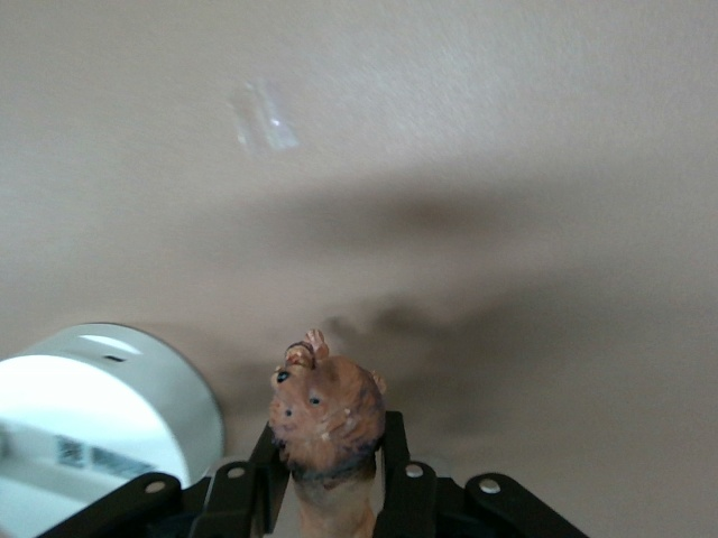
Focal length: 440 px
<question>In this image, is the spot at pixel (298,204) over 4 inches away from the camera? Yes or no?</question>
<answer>yes</answer>
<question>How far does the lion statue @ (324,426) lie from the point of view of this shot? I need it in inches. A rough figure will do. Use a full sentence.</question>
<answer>The estimated depth of the lion statue @ (324,426) from the camera is 5 inches.</answer>
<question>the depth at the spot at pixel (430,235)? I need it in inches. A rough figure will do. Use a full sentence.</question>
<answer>Along the camera's viewing axis, the spot at pixel (430,235) is 7 inches out.</answer>
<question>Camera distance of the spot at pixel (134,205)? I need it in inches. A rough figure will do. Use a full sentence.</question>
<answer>Along the camera's viewing axis, the spot at pixel (134,205) is 8 inches out.</answer>
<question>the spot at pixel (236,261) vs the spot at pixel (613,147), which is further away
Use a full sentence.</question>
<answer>As for the spot at pixel (236,261) and the spot at pixel (613,147), the farther away is the spot at pixel (236,261).</answer>
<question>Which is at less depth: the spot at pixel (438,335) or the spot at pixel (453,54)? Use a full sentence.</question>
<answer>Between the spot at pixel (438,335) and the spot at pixel (453,54), the one that comes first in depth is the spot at pixel (453,54).</answer>
